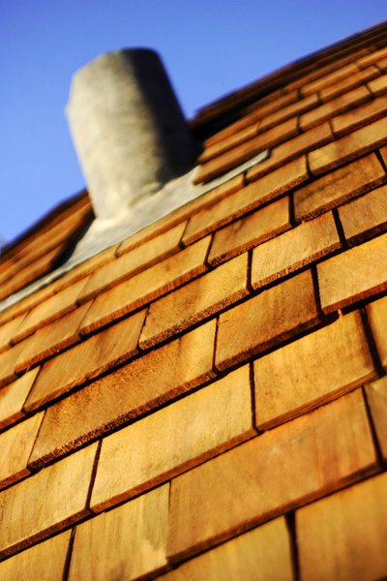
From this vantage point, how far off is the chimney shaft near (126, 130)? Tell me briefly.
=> Roughly 151cm.
